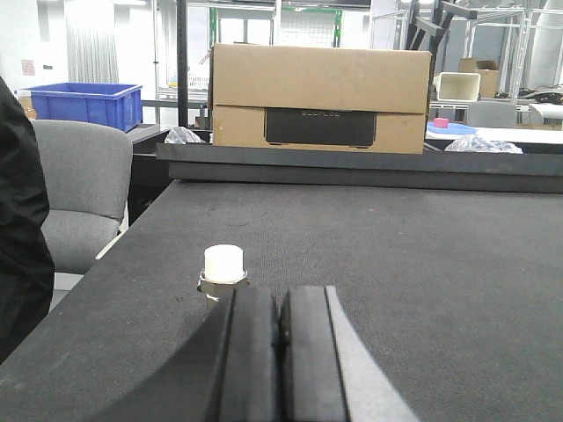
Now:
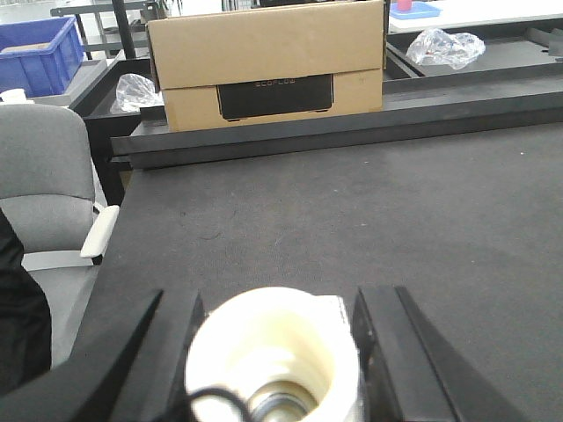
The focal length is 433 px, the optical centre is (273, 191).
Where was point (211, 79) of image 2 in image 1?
[261, 101]
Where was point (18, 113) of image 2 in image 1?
[74, 130]
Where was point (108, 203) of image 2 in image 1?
hidden
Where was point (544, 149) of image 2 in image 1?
out of view
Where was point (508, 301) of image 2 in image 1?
out of view
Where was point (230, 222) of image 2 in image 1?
[259, 218]
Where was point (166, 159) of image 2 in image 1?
[204, 173]
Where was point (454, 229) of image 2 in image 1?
[501, 247]
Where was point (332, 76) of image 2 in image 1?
[376, 114]
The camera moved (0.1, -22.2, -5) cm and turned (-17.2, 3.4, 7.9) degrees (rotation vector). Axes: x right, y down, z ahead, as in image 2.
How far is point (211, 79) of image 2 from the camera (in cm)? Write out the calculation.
In image 1: (261, 101)
Lens distortion: small
With the camera's turn undone = (261, 101) rotated by (17.2, -3.4, -7.9) degrees = (209, -44)
Shift in y = -44 - 79 = -123 px
Pixels from centre = -44 - 191 = -235 px
Depth = (focal length * move down - pixels from centre * move ahead) / shift = (433 * (-22.2) - (-235) * (-5)) / (-123) = (-9612.6 - 1175) / (-123) = -10787.6 / (-123) = 87.7 cm
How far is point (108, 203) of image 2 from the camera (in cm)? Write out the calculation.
In image 1: hidden, so can't triangulate
Depth by eye: about 151.2 cm
